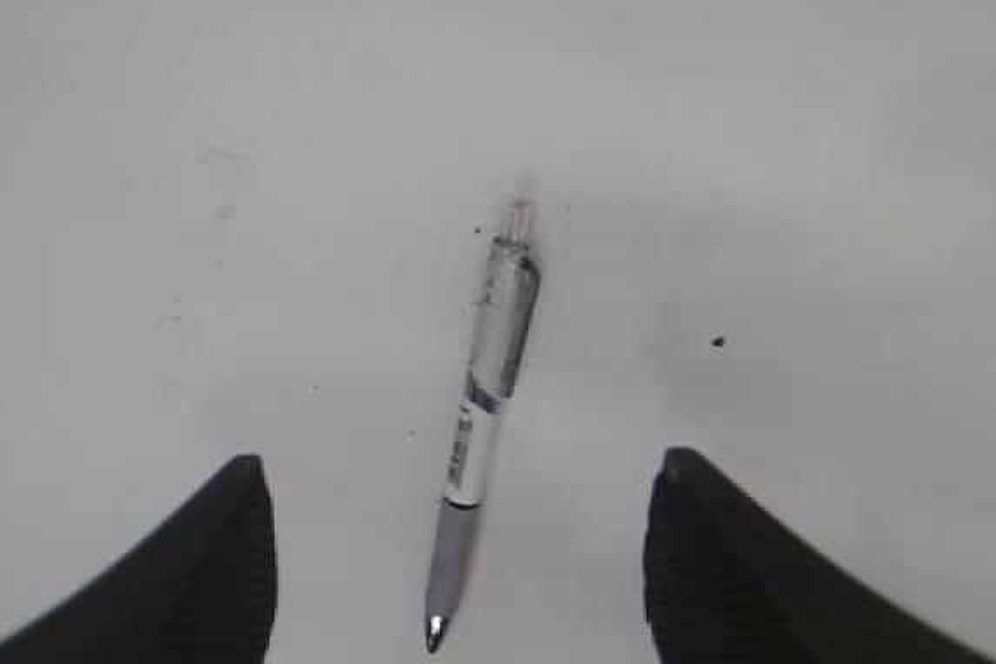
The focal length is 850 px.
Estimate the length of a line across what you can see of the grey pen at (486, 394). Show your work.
Physical size ≈ 15.0 cm
Opposite edges: (431, 652), (528, 204)
Apparent size = √((528 - 431)² + (652 - 204)²) = 458 px
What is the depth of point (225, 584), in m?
0.10
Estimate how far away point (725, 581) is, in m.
0.09
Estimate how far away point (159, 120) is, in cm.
26.5
